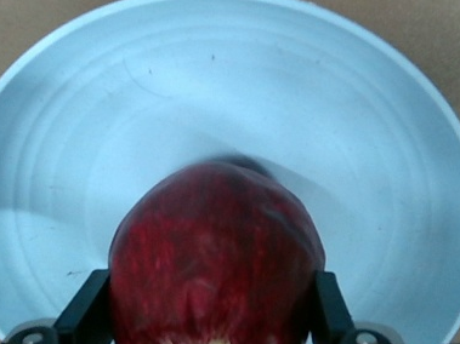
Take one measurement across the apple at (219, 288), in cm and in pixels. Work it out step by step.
Real span ≈ 5.8 cm
Opposite edges: (109, 288), (310, 288)
Apparent span = 310 − 109 = 201 px
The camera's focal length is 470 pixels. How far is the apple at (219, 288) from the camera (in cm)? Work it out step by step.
Distance = focal length × real span / apparent span = 470 × 5.8 / 201 = 13.6 cm
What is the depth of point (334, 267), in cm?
20.1
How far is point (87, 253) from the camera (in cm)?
20.4
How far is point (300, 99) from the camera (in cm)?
17.5
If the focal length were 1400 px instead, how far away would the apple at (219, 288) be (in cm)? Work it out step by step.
Distance = focal length × real span / apparent span = 1400 × 5.8 / 201 = 40.4 cm
